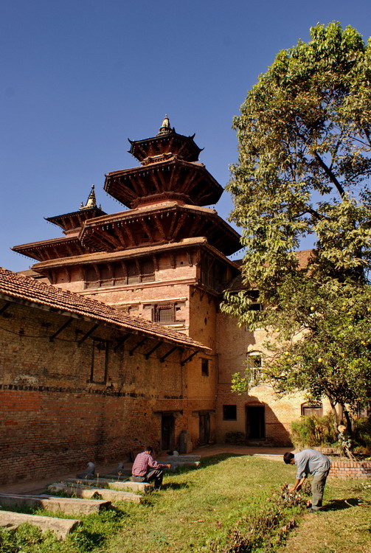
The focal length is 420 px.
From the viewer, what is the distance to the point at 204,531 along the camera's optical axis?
6.50 meters

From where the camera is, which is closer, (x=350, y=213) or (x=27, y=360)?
(x=27, y=360)

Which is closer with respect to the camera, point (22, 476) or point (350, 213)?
point (22, 476)

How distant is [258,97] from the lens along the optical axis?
54.1ft

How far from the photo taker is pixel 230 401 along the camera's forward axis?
21141 millimetres

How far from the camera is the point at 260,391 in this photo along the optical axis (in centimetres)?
2064

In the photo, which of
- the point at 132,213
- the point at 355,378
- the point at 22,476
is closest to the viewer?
the point at 22,476

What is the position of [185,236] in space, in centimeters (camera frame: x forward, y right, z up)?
(2162, 0, 207)

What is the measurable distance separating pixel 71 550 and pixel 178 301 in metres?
14.2

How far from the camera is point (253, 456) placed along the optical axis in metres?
15.8

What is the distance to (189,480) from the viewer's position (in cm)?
1061

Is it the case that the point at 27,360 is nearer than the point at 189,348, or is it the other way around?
the point at 27,360

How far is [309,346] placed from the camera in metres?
12.2

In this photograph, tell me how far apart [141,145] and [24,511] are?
2296 cm

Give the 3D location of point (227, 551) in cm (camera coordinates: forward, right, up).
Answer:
(539, 54, -354)

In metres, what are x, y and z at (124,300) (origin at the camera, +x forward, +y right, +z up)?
(20.91, -3.05, -1.20)

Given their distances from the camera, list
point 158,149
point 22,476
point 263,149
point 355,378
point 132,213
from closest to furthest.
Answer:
point 22,476 < point 355,378 < point 263,149 < point 132,213 < point 158,149

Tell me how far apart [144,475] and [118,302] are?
12.5 m

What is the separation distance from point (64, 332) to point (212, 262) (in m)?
11.7

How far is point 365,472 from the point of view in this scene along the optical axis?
1115 cm

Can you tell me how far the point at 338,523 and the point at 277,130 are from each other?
13415 millimetres

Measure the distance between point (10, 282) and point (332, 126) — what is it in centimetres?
1254

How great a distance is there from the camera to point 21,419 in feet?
32.4
